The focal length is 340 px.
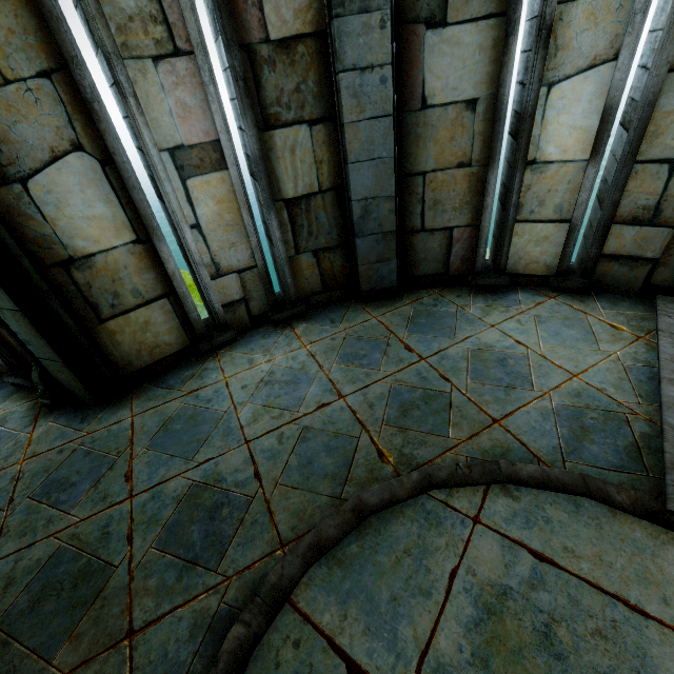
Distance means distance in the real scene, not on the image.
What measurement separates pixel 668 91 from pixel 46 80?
4859 millimetres

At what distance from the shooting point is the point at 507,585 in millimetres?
1903

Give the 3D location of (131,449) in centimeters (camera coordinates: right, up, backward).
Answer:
(-185, -101, -302)

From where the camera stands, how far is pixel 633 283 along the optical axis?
3.74 metres

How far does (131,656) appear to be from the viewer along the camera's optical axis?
1870 mm

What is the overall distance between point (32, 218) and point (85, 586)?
2.68m

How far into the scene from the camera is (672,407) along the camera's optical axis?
2.57 metres

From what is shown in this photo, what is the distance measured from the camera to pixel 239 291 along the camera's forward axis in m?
3.95

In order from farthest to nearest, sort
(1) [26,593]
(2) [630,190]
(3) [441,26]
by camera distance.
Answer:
(2) [630,190], (3) [441,26], (1) [26,593]

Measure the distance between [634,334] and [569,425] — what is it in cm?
151

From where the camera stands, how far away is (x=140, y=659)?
1854 millimetres

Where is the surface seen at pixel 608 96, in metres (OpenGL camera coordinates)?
(2.38, 2.11, -2.96)

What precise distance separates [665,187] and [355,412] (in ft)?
11.8

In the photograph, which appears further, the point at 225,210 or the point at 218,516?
the point at 225,210

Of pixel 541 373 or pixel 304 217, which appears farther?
pixel 304 217

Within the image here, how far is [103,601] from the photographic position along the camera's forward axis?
2.10 metres

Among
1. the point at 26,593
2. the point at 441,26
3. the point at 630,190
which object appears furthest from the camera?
the point at 630,190

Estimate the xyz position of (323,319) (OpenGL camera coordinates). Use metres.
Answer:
(-0.17, 0.22, -4.26)

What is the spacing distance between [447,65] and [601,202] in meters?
2.13

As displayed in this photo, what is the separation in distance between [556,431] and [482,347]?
1086mm

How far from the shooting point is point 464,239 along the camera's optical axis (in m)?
4.06

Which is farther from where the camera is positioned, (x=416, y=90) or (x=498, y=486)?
(x=416, y=90)

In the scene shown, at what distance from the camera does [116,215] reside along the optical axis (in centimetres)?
297
